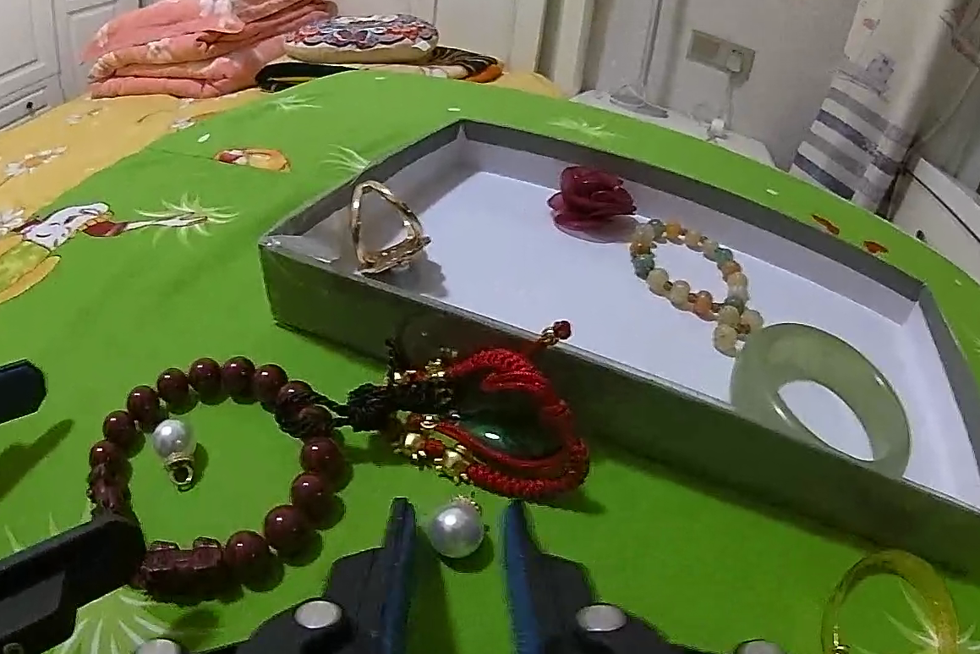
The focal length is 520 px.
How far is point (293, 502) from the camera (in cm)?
12.9
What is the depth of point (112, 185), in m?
0.280
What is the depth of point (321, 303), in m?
0.166
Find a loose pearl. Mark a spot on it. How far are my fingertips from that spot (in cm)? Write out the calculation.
Where the fingertips would meet: at (462, 534), depth ≈ 12.9 cm
Loose pearl: at (457, 528), depth ≈ 12.1 cm
Forward = object depth - fingertip depth = 12.1 - 12.9 = -0.8 cm
Right of the fingertips ≈ -0.1 cm
Down from the fingertips ≈ -0.4 cm
Distance = √(forward² + right² + down²) = √((-0.8)² + (-0.1)² + (-0.4)²) = 0.9 cm
